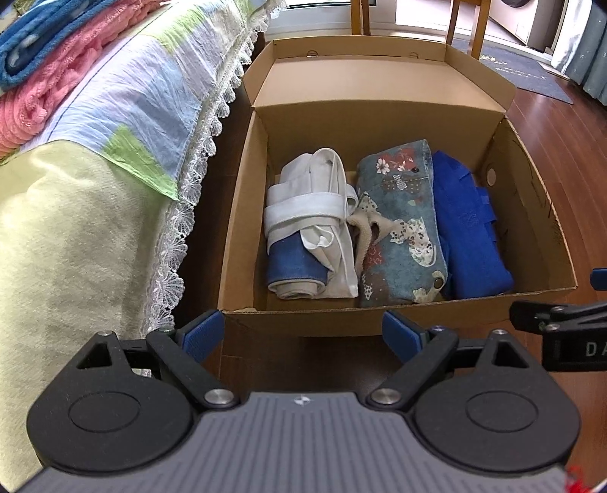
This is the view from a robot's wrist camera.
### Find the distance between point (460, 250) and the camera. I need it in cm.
27.0 cm.

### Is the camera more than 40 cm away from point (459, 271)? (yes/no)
No.

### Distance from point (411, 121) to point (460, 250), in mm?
158 mm.

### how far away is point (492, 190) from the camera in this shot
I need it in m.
0.315 m.

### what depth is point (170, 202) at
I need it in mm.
344 mm.

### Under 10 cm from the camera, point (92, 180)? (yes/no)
No.

